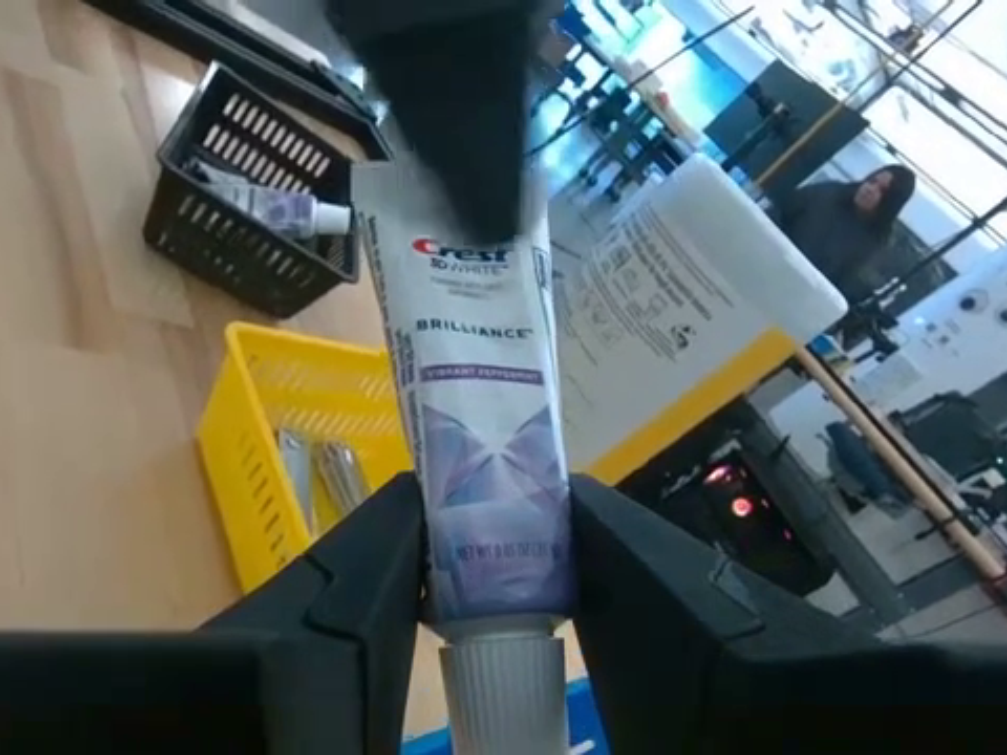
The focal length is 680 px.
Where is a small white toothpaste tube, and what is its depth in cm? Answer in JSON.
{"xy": [462, 292], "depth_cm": 10.7}
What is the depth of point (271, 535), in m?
0.235
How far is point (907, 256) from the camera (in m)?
3.040
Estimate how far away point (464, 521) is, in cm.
9.2
